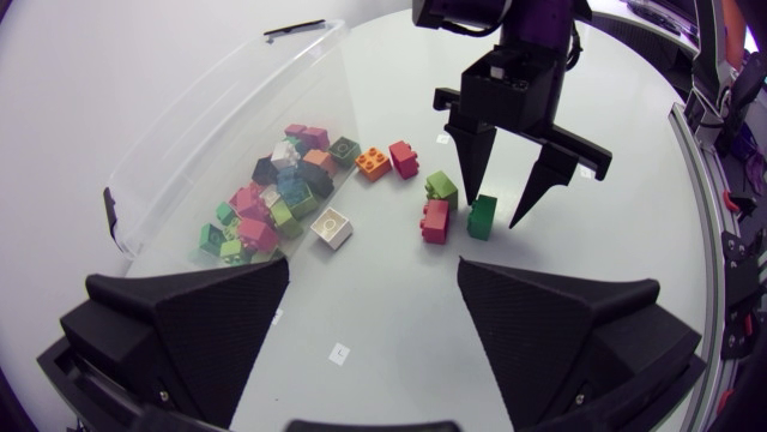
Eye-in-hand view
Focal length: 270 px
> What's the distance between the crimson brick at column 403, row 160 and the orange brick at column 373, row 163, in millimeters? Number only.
39
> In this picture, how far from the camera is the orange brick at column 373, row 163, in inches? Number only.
12.5
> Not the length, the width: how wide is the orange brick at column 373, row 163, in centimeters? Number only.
3.7
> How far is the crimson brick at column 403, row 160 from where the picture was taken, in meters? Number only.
0.297
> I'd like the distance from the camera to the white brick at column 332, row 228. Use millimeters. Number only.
279
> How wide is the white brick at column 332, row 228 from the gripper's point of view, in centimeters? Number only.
3.9
